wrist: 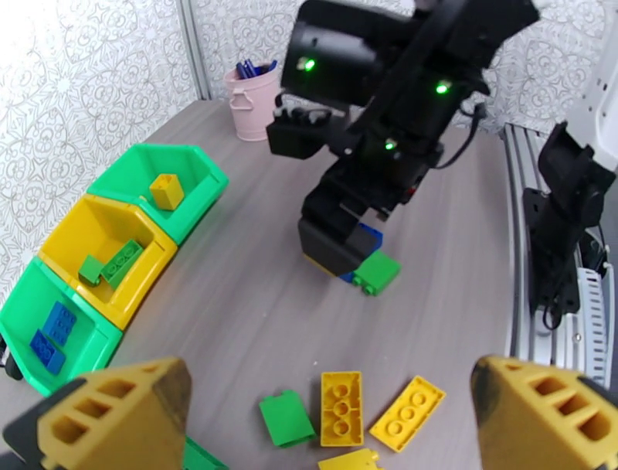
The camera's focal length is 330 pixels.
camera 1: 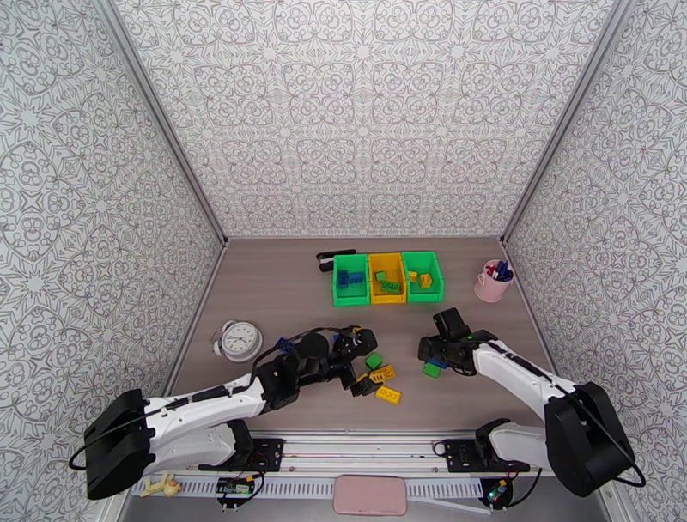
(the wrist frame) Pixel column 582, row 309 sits 26cm from the camera.
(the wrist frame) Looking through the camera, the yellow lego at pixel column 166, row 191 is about 40cm away.
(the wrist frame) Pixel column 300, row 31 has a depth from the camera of 16cm.
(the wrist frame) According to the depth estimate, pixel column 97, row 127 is 50cm from the camera.
